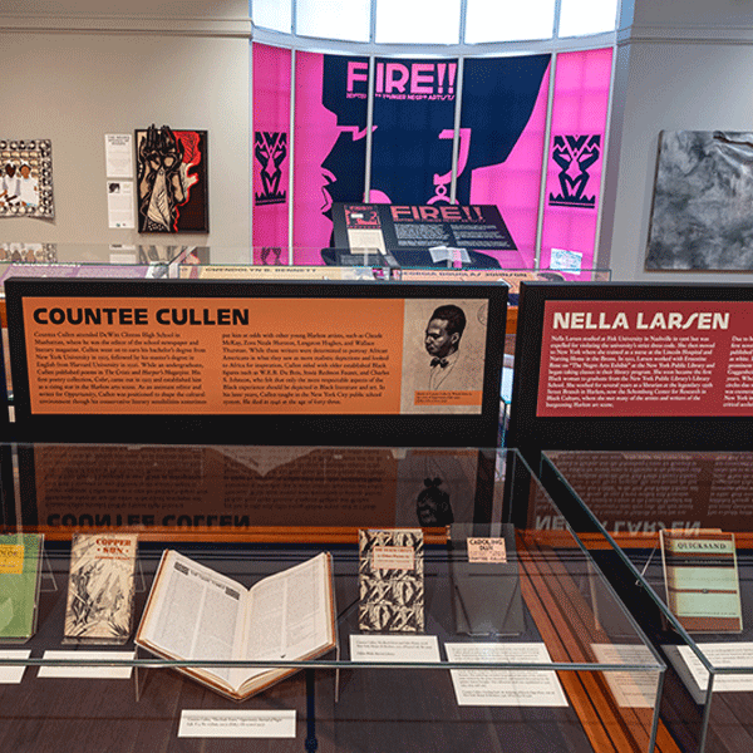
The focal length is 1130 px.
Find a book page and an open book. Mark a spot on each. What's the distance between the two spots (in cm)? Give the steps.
Book page: at (196, 613), depth ≈ 215.1 cm
Open book: at (239, 620), depth ≈ 215.4 cm
Difference across the image ≈ 8.3 cm
Depth difference = 215.4 - 215.1 = 0.3 cm
Straight-line distance = √(difference across the image² + depth difference²) = √(8.3² + 0.3²) = 8.3 cm
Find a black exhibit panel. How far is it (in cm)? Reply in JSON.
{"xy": [255, 362], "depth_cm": 234.3}
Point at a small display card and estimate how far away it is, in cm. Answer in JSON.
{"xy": [236, 724], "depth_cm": 207.5}
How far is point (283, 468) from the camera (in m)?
2.40
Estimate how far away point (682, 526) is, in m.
2.33
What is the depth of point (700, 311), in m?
2.38
